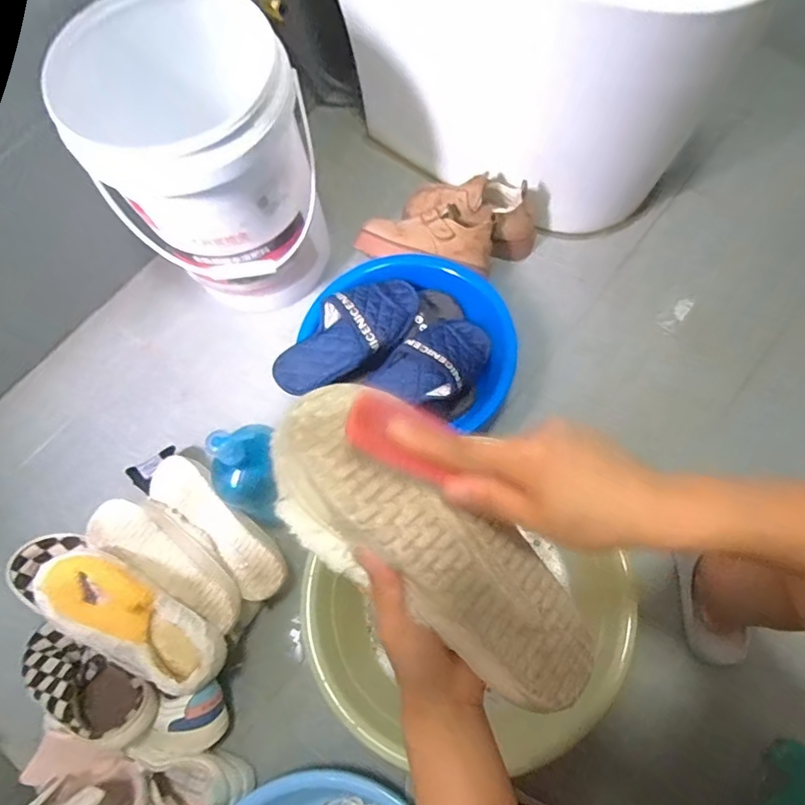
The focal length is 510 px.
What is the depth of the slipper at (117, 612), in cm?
62.3
